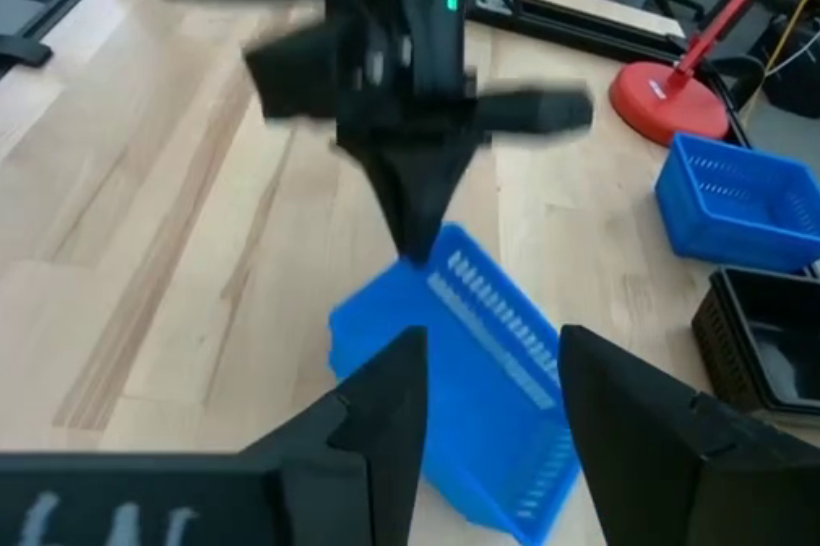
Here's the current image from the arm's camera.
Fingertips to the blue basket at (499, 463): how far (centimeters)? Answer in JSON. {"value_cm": 23.3}
